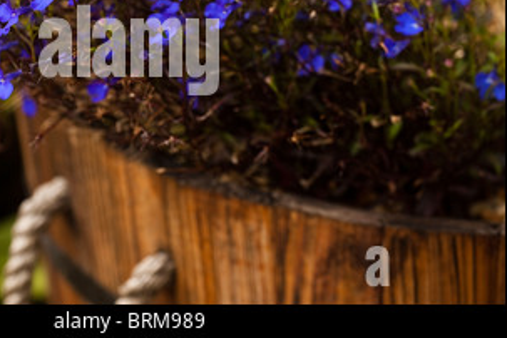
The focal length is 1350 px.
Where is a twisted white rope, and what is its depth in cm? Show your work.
Pixel: (29, 251)
Opposite edges: (12, 233), (168, 283)
Apparent span = sqrt((168 - 12)^2 + (283 - 233)^2) = 164 px
Real span ≈ 6.7 cm
Distance from the camera = focal length * real span / apparent span = 1350 * 6.7 / 164 = 55.2 cm
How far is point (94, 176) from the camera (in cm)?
53.7
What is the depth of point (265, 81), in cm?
48.4
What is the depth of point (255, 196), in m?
0.49
